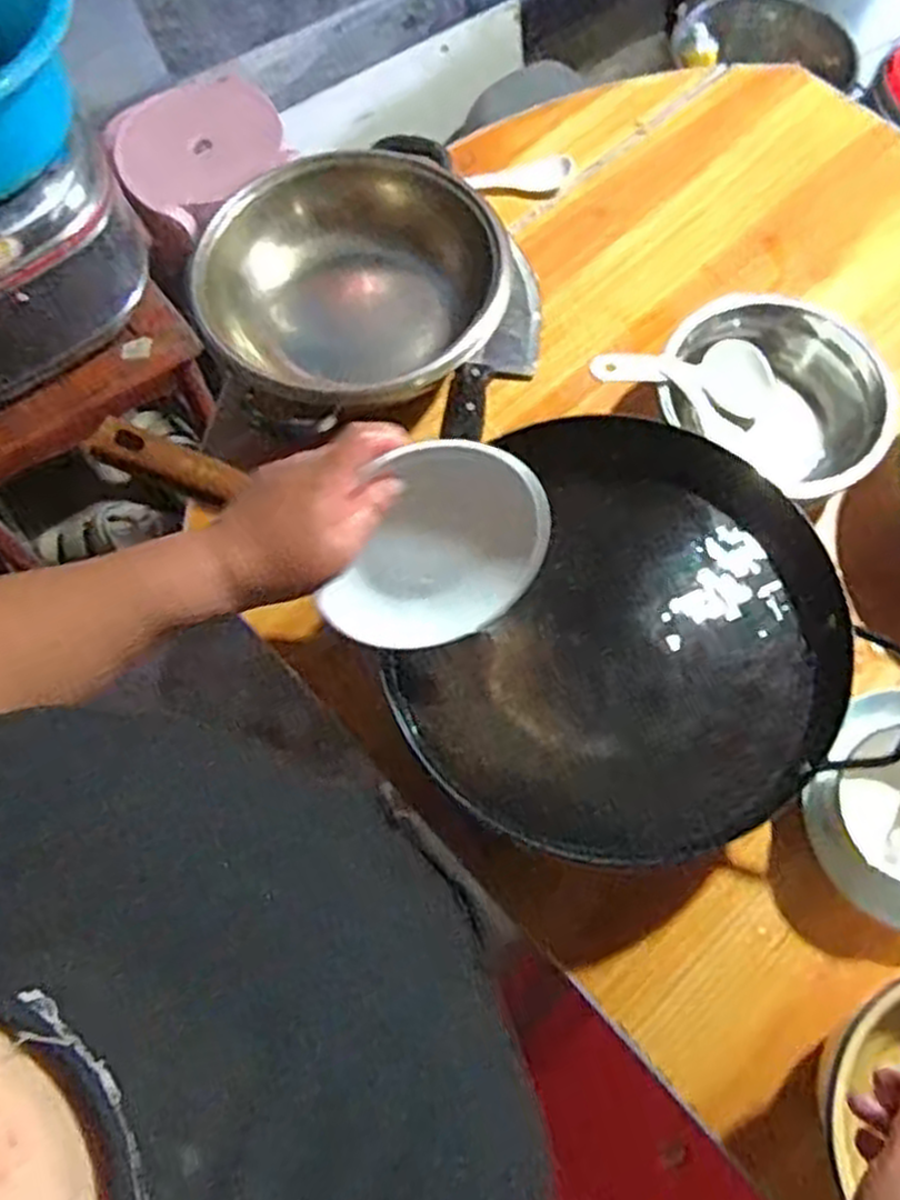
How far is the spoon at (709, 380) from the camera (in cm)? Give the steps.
Opposite edges: (594, 357), (767, 414)
Actual size parallel to the image plane ≈ 15.6 cm
Size in pixels = sqrt((767 - 594)^2 + (414 - 357)^2) = 182 px
Focal length ≈ 860 px
Distance = focal length * actual size / size in pixels = 860 * 15.6 / 182 = 73.7 cm
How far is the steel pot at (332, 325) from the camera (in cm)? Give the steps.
Opposite edges: (188, 299), (510, 299)
Actual size parallel to the image plane ≈ 29.4 cm
Size in pixels = 510 - 188 = 322 px
Distance = focal length * actual size / size in pixels = 860 * 29.4 / 322 = 78.5 cm
